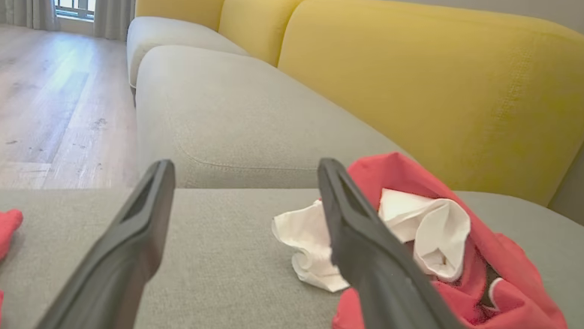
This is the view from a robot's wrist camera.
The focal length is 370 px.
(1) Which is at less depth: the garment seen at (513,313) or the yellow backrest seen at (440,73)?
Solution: The garment
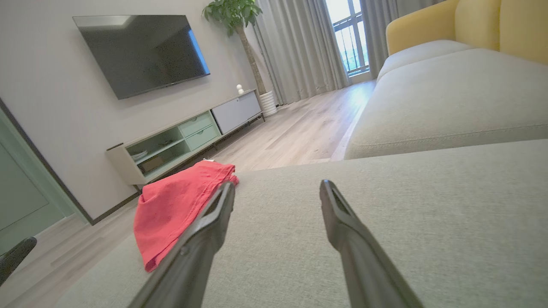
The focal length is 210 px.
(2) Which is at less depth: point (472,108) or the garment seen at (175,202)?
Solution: The garment seen at (175,202)
